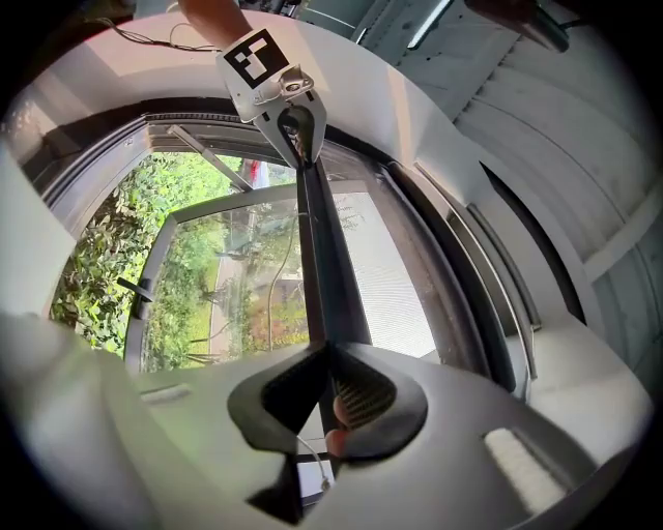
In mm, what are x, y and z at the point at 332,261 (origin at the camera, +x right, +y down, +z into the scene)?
(1, -4, 131)

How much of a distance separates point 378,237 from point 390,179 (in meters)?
0.204

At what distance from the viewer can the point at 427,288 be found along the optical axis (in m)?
0.313

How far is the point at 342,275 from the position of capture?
0.127 m

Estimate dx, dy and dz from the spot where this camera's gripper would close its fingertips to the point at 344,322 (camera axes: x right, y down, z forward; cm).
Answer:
(1.7, -1.1, 0.7)

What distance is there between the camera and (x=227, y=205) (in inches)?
18.11

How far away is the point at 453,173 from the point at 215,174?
910 mm

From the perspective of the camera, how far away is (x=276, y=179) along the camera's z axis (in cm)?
45.8

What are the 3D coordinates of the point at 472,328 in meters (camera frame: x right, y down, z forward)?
(0.269, 0.117, 0.226)

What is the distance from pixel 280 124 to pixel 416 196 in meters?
0.367

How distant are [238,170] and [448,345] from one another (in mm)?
707

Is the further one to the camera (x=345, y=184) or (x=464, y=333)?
(x=345, y=184)

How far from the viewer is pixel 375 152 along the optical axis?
0.431 meters

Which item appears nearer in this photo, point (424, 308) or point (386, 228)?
point (424, 308)

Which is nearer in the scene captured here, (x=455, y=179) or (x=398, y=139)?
(x=398, y=139)

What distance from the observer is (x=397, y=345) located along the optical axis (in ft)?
0.937

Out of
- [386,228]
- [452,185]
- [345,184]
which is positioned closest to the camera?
[386,228]

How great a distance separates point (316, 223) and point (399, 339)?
0.285 meters

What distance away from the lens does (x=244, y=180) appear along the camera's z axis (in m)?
0.433

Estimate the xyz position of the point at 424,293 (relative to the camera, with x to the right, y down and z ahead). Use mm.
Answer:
(208, 60, 318)

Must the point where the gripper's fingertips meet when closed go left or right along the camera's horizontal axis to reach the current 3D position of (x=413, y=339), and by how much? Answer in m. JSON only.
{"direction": "right", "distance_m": 0.181}

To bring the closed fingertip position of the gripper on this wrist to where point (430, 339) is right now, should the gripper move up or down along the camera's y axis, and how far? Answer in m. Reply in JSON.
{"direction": "down", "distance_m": 0.101}

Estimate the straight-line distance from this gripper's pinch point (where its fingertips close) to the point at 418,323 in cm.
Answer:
28.7

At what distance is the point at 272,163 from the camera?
0.412 m

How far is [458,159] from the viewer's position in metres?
0.461

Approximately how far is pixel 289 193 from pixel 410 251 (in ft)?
1.321

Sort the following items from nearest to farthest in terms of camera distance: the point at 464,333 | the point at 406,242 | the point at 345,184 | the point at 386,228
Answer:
the point at 464,333
the point at 406,242
the point at 386,228
the point at 345,184
